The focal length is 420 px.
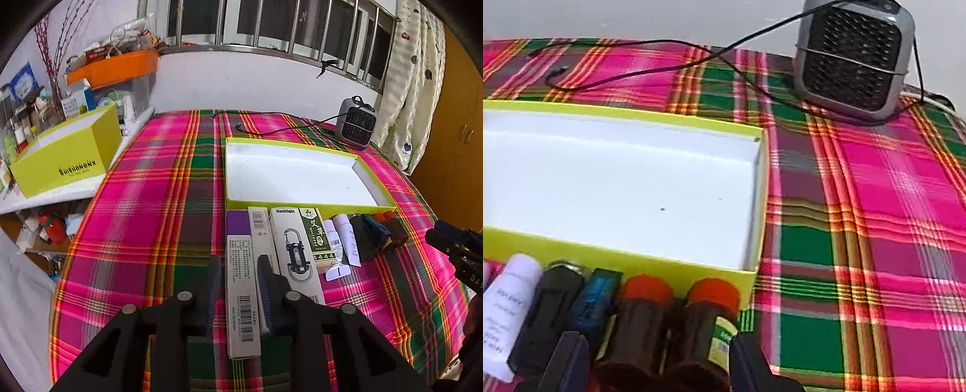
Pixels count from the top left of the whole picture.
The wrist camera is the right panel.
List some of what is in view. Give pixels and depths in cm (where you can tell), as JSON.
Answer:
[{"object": "small grey heater", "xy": [854, 58], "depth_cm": 40.1}, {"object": "shallow yellow-green tray", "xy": [571, 246], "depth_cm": 21.4}, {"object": "black cable", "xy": [666, 68]}]

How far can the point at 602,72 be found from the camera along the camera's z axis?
0.47m

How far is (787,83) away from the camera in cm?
49.4

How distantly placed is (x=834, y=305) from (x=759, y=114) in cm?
22.8

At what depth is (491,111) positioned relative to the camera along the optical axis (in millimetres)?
335

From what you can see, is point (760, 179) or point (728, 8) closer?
point (760, 179)

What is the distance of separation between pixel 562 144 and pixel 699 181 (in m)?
0.12

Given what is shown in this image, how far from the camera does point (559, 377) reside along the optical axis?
0.08 metres

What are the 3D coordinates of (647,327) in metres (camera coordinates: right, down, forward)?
(-0.034, 0.060, 0.184)

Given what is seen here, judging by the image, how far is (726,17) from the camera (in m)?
0.71

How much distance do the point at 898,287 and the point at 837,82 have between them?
239mm

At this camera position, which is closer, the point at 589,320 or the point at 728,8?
the point at 589,320

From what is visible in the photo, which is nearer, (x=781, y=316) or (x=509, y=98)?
(x=781, y=316)

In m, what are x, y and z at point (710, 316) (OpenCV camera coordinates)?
(-0.006, 0.056, 0.191)

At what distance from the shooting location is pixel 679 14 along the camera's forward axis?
71.1 centimetres

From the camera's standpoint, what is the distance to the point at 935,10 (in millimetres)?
684

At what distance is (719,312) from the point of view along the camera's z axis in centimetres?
19.4

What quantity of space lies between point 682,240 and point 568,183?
103mm
